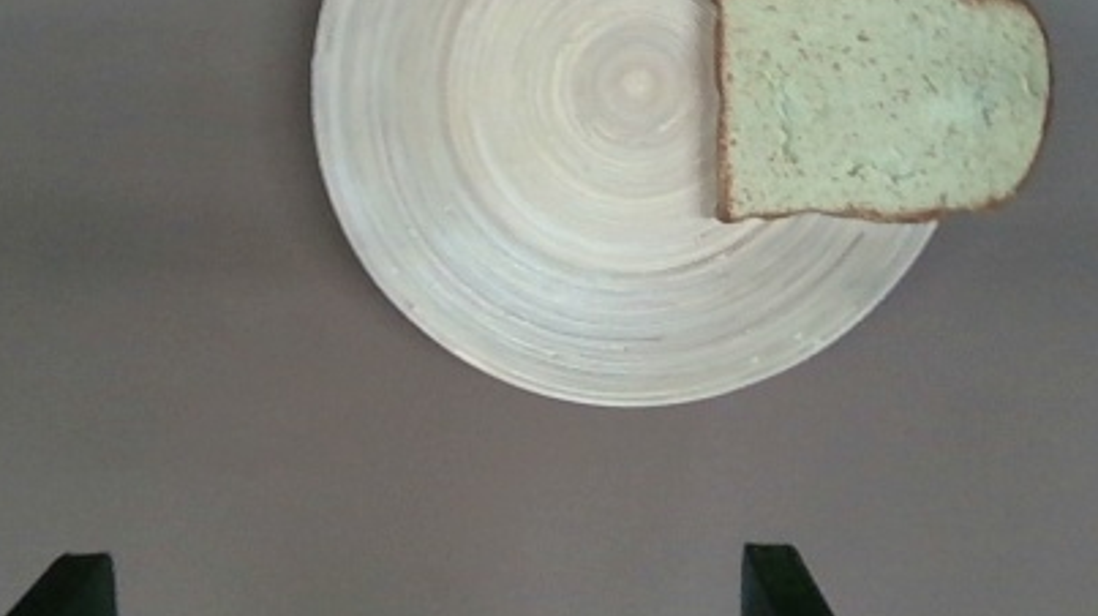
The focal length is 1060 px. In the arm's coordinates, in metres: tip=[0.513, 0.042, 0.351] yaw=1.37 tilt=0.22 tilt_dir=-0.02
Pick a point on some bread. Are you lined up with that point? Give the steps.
Bread: pixel (878, 96)
Where the gripper would land: (447, 79)
Offset right in the picture: about 0.190 m
Offset up in the picture: about -0.005 m
Picture right, in the arm's axes = (cos(yaw), sin(yaw)) = (cos(1.37), sin(1.37)) = (0.199, 0.980)
Picture up, in the arm's axes = (-sin(yaw), cos(yaw)) = (-0.980, 0.199)
Move = offset right * picture right + offset up * picture up = 0.190 * (0.199, 0.980) + (-0.005) * (-0.980, 0.199) = (0.043, 0.185) m
Target = tip + move = (0.513, 0.042) + (0.043, 0.185) = (0.556, 0.227) m
Length of the move = sqrt(0.043^2 + 0.185^2) = 0.190 m
Lined up (within 0.02 m)? 0.190 >= 0.02, so no
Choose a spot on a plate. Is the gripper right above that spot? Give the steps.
Plate: pixel (513, 88)
Where the gripper would land: (447, 79)
Offset right in the picture: about 0.031 m
Offset up in the picture: about -0.007 m
Picture right, in the arm's axes = (cos(yaw), sin(yaw)) = (cos(1.37), sin(1.37)) = (0.199, 0.980)
Picture up, in the arm's axes = (-sin(yaw), cos(yaw)) = (-0.980, 0.199)
Move = offset right * picture right + offset up * picture up = 0.031 * (0.199, 0.980) + (-0.007) * (-0.980, 0.199) = (0.013, 0.029) m
Target = tip + move = (0.513, 0.042) + (0.013, 0.029) = (0.526, 0.071) m
Length of the move = sqrt(0.013^2 + 0.029^2) = 0.032 m
Lined up (within 0.02 m)? 0.032 >= 0.02, so no
